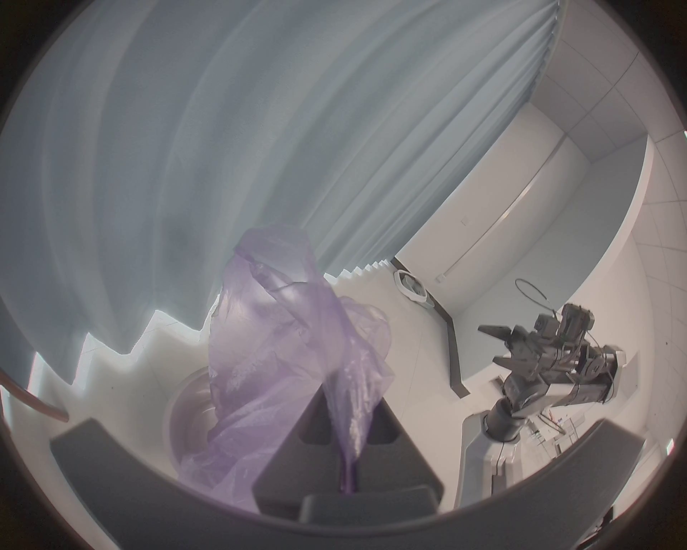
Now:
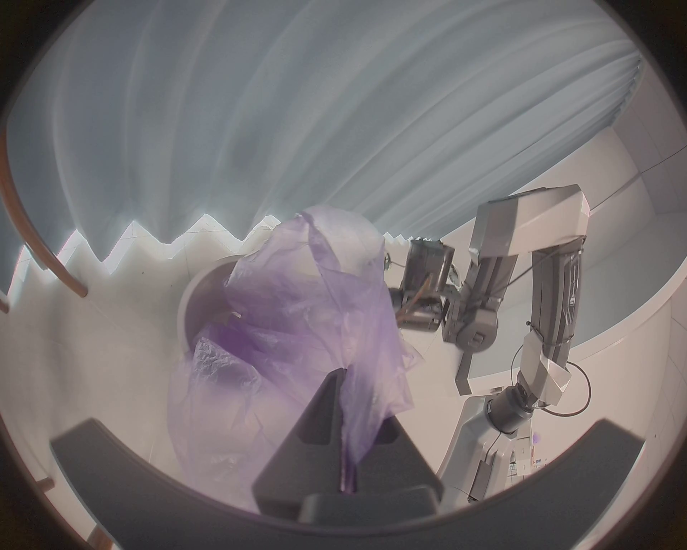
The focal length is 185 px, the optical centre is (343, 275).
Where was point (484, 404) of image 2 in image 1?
[481, 423]
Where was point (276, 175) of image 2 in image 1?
[215, 266]
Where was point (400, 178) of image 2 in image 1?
[341, 224]
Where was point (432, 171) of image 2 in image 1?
[371, 207]
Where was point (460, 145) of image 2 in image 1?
[392, 177]
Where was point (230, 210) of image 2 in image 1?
[179, 304]
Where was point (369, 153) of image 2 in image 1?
[305, 214]
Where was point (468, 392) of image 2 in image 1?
[466, 394]
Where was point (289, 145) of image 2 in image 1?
[220, 235]
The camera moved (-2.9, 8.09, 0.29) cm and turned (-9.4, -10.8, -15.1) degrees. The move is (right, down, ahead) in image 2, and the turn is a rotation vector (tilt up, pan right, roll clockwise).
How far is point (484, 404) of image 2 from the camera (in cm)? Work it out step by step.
Same point in image 1: (481, 423)
Lens distortion: too large to triangulate
Depth by eye ~ 27.3 cm
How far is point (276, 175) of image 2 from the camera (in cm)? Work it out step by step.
Same point in image 1: (215, 266)
Lens distortion: too large to triangulate
Depth by eye ~ 35.0 cm
